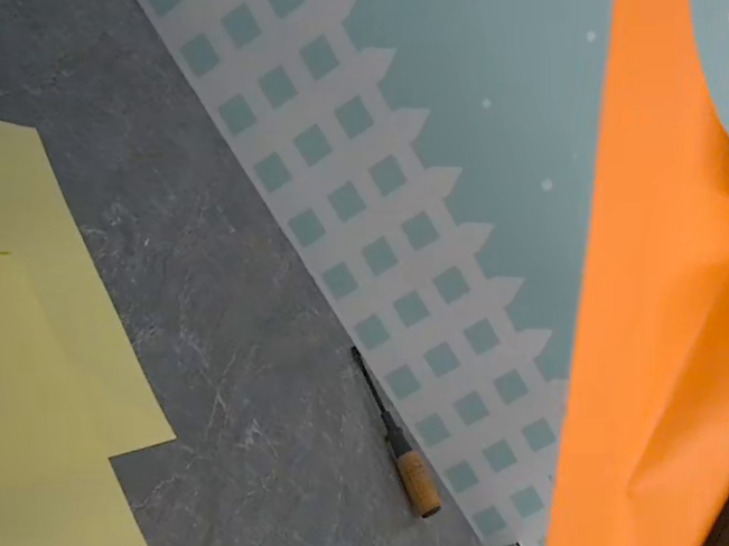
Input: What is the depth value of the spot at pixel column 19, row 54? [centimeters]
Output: 53.0 centimeters
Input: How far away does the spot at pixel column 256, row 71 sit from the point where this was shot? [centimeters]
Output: 77.9 centimeters
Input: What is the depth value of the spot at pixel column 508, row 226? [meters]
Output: 0.743 meters
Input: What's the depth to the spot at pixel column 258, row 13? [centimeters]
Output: 76.7 centimeters
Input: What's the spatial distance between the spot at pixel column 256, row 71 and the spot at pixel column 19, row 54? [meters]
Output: 0.277 meters
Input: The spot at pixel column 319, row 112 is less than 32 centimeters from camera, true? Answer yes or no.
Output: no
